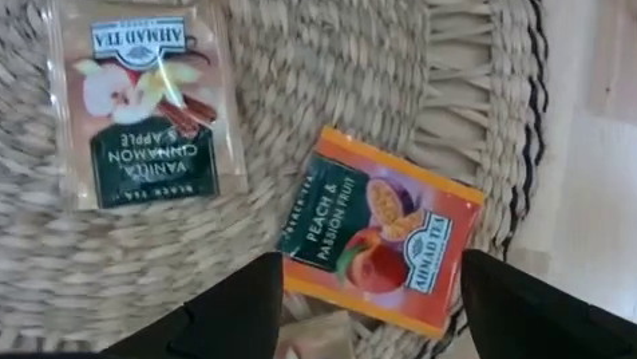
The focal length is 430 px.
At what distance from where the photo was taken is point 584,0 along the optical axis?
216 millimetres

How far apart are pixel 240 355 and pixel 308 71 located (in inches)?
5.14

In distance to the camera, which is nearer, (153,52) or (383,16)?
(153,52)

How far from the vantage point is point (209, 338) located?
65mm

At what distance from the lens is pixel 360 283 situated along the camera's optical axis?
172 millimetres

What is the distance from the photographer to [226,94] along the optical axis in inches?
6.56

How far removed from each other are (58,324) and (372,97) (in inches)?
5.84

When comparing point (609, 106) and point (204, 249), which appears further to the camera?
point (609, 106)

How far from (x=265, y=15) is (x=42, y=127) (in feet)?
0.31

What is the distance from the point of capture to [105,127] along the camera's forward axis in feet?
0.52

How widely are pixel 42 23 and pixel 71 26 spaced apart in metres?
0.01

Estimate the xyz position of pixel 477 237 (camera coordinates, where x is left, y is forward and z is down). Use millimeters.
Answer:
(-71, 190, 26)

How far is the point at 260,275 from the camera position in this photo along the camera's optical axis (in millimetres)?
90

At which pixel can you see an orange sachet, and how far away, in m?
(383,231), 0.175 m

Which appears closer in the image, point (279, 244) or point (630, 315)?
point (279, 244)

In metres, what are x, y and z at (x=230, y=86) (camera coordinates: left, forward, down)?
(0.033, 0.168, -0.035)

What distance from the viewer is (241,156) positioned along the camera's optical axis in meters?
0.17

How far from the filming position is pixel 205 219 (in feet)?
0.55
